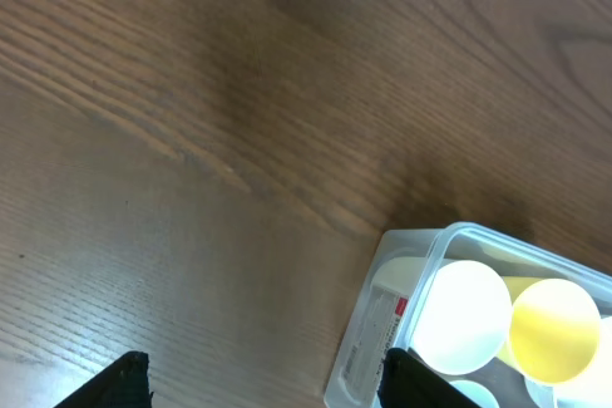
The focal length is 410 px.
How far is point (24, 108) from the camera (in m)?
0.292
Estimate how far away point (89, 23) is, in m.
0.297
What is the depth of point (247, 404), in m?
0.339
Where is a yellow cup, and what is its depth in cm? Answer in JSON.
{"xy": [549, 347], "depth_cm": 29.8}
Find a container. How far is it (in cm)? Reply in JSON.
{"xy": [388, 311], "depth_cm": 28.7}
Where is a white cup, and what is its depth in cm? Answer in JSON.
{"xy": [460, 333], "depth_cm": 27.5}
